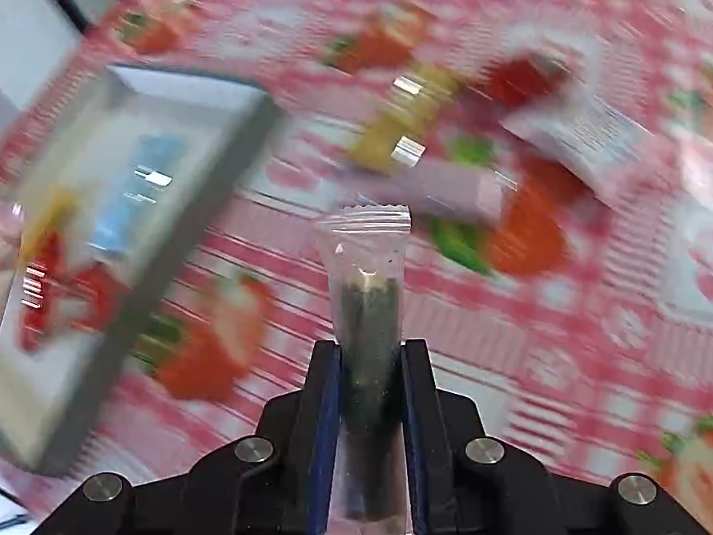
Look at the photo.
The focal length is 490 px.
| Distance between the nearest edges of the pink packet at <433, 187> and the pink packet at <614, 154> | 3 centimeters |
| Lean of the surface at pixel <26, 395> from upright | 89 deg |
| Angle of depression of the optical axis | 59 deg |
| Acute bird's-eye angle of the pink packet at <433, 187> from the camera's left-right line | 22 deg |
